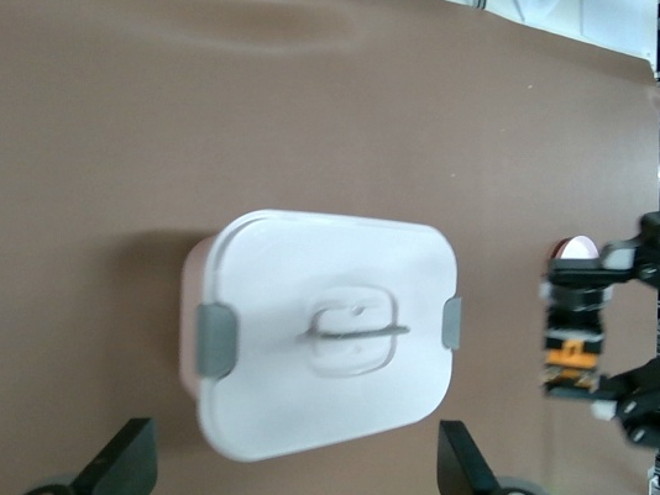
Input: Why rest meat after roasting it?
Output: Resting lets the juices settle back through the meat, so it stays moist when cut.
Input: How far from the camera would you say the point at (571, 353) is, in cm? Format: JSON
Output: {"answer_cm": 34.6}
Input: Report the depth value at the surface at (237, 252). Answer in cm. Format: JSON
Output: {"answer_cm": 42.5}
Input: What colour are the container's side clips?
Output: Grey
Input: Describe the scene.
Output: A closed container with a white lid and grey side clips sits on a plain brown surface. Two dark gripper fingers show at the bottom edge. On the right is a black mechanical arm with an orange part, next to a small round pale object.
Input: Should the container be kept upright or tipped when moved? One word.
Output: Upright
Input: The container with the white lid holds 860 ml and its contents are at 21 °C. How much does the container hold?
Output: 860 ml
